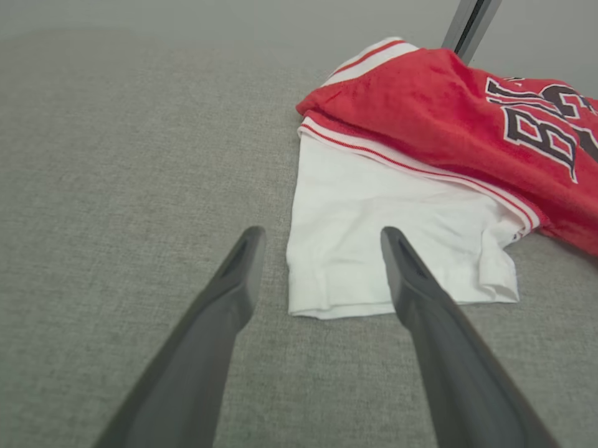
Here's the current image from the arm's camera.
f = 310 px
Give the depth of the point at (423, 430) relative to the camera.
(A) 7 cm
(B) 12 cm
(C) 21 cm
B
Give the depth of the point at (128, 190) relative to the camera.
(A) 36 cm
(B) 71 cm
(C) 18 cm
C
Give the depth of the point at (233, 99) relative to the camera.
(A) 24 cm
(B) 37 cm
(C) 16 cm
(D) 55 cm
A
